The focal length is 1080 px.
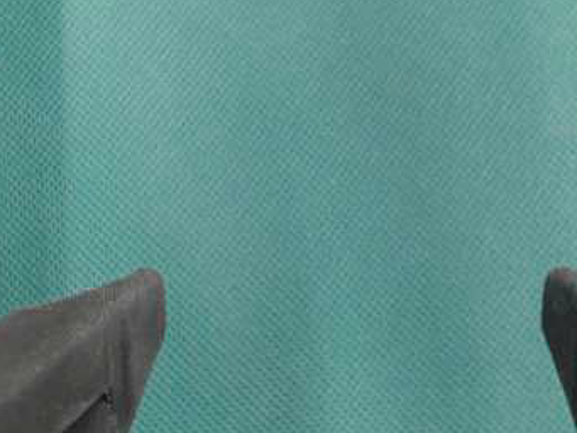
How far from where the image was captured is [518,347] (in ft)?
0.698

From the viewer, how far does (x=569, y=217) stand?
0.217 m

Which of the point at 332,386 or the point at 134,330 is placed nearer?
the point at 134,330

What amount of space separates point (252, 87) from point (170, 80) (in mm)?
18

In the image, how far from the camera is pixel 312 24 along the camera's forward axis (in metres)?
0.229

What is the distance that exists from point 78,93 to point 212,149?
32mm

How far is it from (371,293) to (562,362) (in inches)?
2.64

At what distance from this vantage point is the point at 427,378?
0.700 ft

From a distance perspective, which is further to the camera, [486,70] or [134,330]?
[486,70]

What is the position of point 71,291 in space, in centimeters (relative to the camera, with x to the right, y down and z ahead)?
(-4.5, 1.6, 22.3)

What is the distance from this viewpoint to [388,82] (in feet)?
0.740

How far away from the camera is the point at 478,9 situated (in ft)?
0.744

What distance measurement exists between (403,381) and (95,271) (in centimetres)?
6.7

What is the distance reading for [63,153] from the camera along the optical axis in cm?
22.9

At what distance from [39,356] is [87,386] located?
0.61 inches

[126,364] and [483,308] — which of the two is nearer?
[126,364]

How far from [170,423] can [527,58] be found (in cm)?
10.5

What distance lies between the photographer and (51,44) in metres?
0.234

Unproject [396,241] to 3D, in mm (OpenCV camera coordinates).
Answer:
(22, 5, 219)

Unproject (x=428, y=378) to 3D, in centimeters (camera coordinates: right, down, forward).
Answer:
(2.8, 3.2, 21.3)

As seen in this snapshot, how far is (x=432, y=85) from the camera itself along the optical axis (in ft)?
0.737
